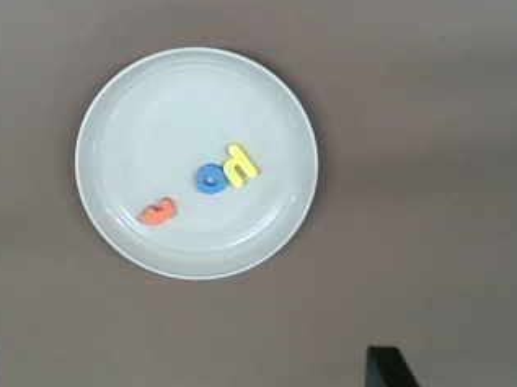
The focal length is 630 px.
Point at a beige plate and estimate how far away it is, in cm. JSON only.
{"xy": [124, 209], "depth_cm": 54.4}
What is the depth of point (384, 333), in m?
0.578
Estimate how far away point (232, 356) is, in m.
0.585
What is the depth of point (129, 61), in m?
0.520
